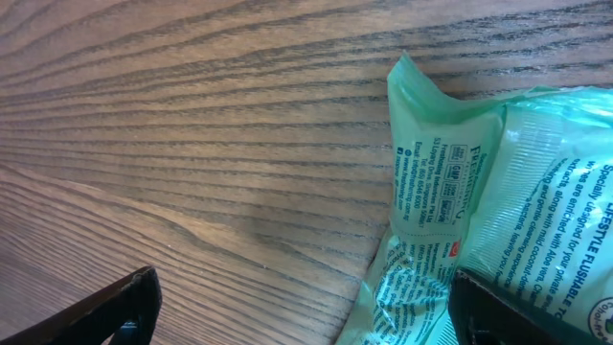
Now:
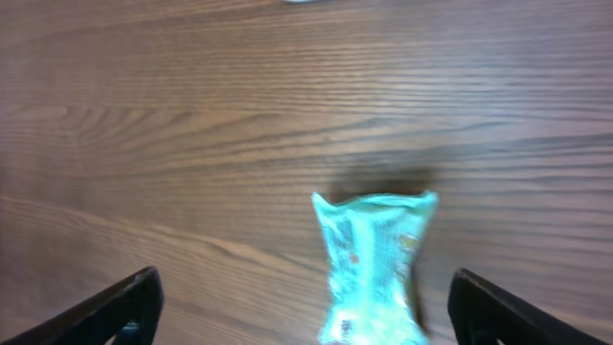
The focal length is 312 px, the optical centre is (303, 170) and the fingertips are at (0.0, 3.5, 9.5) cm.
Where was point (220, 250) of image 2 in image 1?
[181, 232]
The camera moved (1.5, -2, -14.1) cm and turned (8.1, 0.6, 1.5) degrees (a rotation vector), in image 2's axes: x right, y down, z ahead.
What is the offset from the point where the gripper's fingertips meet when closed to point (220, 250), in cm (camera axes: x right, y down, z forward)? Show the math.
In image 1: (181, 232)
Lens distortion: small
Without the rotation = (181, 232) rotated by (-8.1, -0.6, -1.5) degrees = (175, 283)
Parallax in x = 175 - 220 = -45 px
Pixels from centre = 175 - 303 = -128 px
Depth = (focal length · move right - pixels from centre · move ahead) / parallax = (312 · 1.5 - (-128) · (-14.1)) / (-45) = (468 - 1804.8) / (-45) = -1336.8 / (-45) = 29.7 cm
Right of the camera = (x - centre x) · depth / focal length = (220 - 303) · 29.7 / 312 = -7.9 cm
Down from the camera = (y - centre y) · depth / focal length = (250 - 170) · 29.7 / 312 = 7.6 cm
Offset = (right, down, depth) - fingertips = (-7.9, 7.6, 29.7) - (0.0, 3.5, 9.5) = (-7.9, 4.1, 20.2) cm
Between the fingers? no
